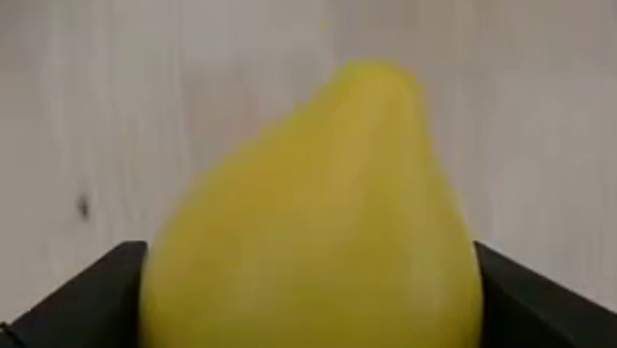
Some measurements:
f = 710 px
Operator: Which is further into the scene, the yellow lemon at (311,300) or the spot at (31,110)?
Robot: the spot at (31,110)
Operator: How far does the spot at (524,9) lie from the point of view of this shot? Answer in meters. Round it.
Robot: approx. 0.23m
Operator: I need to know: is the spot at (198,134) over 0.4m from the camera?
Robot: no
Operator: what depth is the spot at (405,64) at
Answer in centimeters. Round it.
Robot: approx. 22cm
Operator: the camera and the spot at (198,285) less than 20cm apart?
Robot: yes
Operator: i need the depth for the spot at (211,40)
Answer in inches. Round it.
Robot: approx. 8in
